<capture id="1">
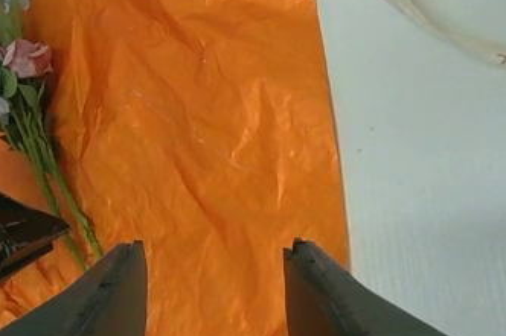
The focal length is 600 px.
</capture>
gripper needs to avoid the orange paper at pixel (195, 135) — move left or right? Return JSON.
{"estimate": "right"}
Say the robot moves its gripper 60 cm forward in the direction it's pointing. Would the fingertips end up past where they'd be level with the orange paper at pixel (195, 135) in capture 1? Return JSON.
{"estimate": true}
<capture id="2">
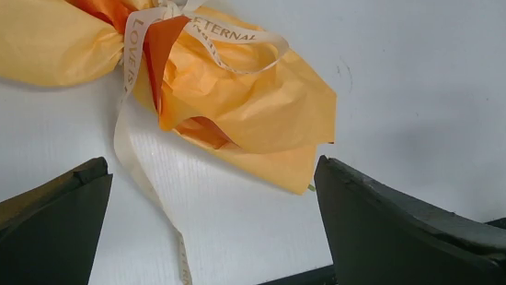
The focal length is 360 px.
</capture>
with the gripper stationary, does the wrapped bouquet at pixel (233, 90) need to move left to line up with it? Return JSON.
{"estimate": true}
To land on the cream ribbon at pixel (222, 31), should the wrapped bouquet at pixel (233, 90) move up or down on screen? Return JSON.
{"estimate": "up"}
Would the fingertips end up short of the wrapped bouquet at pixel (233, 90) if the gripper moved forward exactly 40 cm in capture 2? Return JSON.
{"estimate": false}
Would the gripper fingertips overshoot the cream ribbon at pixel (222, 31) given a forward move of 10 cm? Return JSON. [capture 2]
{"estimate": false}
